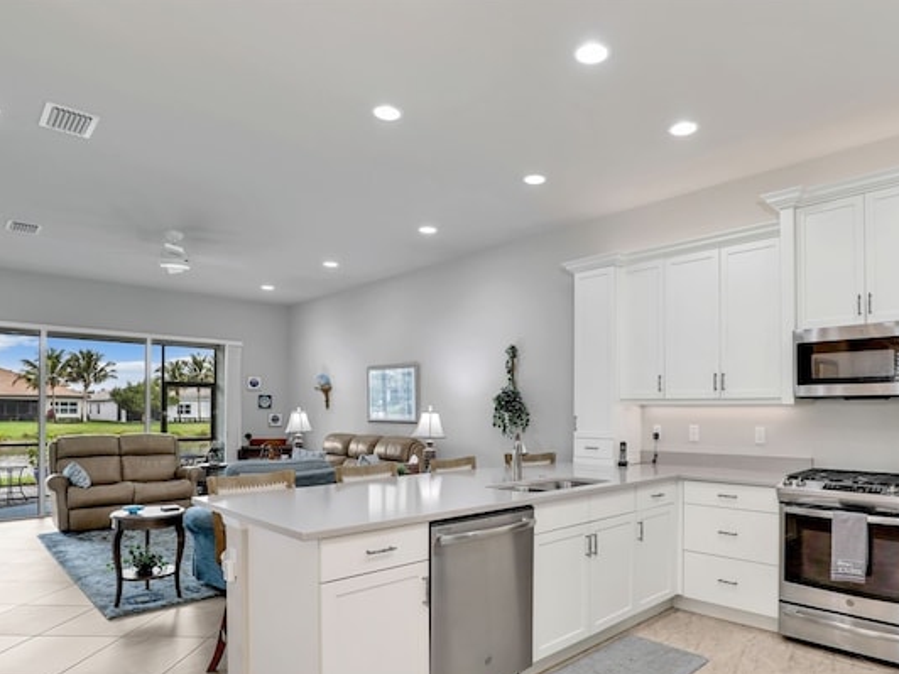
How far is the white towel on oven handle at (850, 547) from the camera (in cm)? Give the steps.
Edge pixels: (850, 512), (849, 582)
True span ≈ 37.3 cm
Apparent span = sqrt((850 - 849)^2 + (582 - 512)^2) = 70 px
Focal length ≈ 580 px
Depth = focal length * true span / apparent span = 580 * 37.3 / 70 = 309.1 cm
